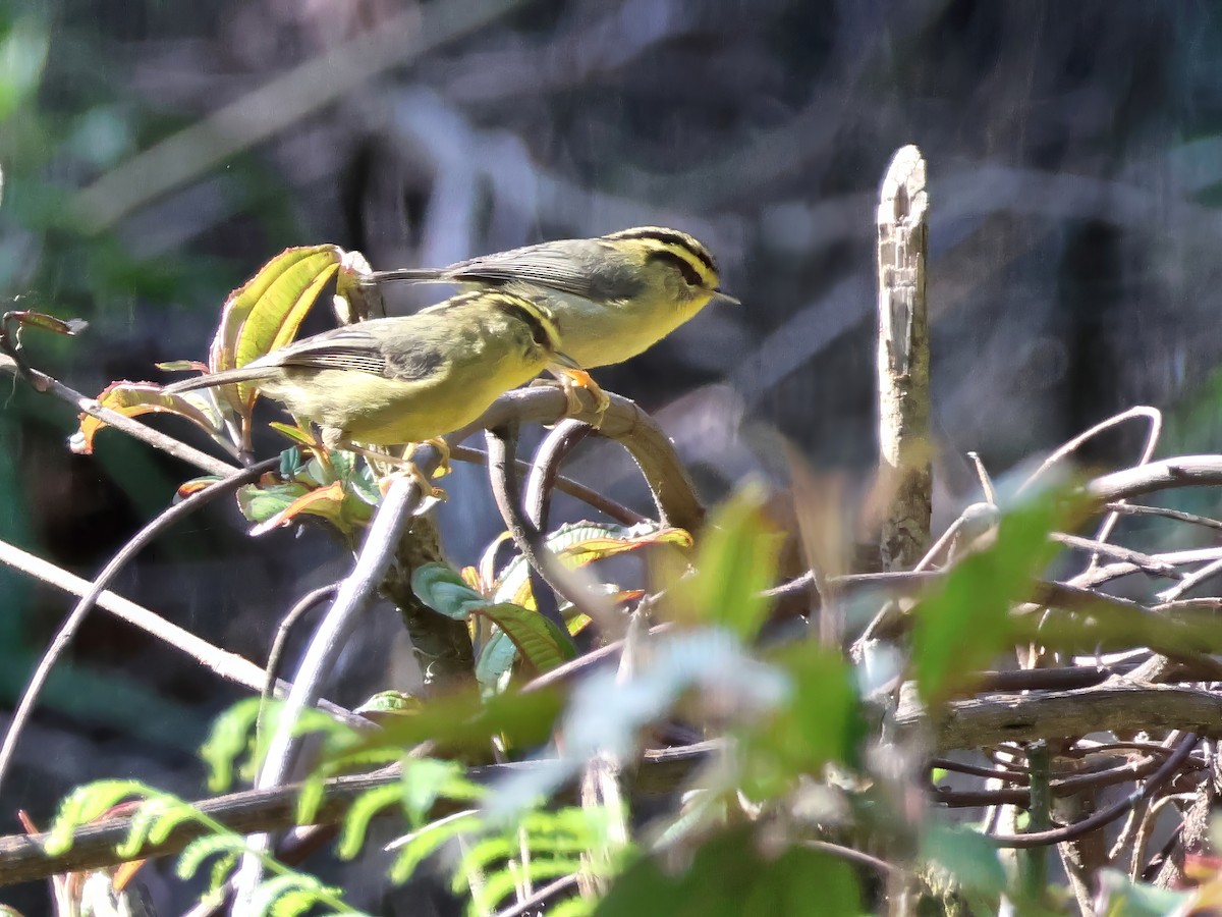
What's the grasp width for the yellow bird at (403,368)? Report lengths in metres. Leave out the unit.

0.032

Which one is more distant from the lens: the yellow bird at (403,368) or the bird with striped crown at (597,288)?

bird with striped crown

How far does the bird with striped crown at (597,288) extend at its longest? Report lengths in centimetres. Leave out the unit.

12.0

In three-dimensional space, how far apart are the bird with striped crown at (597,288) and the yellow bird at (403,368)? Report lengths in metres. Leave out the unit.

0.140

